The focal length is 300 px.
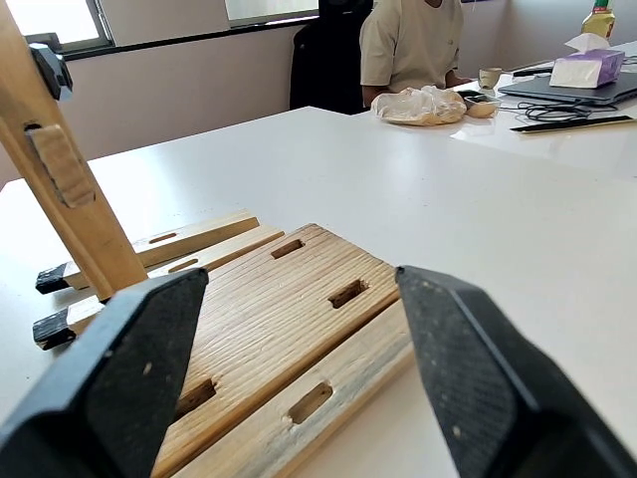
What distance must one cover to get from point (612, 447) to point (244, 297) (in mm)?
221

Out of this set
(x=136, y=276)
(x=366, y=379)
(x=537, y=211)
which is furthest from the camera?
(x=537, y=211)

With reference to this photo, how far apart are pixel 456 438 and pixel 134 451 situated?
7.1 centimetres

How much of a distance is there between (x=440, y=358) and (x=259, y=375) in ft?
0.44

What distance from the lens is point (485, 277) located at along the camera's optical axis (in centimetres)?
26.2

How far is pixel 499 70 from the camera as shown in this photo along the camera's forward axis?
2.571 ft

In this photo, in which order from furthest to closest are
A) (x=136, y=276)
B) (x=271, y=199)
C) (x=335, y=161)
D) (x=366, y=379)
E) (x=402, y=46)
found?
1. (x=402, y=46)
2. (x=335, y=161)
3. (x=271, y=199)
4. (x=136, y=276)
5. (x=366, y=379)

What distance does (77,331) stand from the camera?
247 millimetres

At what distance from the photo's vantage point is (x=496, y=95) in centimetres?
74.1

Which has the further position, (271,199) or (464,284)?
(271,199)

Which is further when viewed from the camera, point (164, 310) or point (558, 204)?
point (558, 204)

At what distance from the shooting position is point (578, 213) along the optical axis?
1.050 feet

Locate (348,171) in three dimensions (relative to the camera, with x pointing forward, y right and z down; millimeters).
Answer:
(480, 61, -136)

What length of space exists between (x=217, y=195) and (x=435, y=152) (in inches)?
14.18

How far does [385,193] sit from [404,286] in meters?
0.33

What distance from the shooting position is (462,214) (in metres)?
0.34

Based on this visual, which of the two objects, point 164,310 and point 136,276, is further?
point 136,276

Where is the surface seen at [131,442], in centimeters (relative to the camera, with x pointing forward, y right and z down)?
(6.5, -3.8, 4.0)

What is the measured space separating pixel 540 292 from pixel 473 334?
0.23 metres

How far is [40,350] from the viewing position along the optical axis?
9.95 inches

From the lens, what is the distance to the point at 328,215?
0.38 m

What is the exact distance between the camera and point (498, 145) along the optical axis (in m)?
0.49

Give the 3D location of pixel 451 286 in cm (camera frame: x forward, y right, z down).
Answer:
(7.5, 3.5, 0.7)
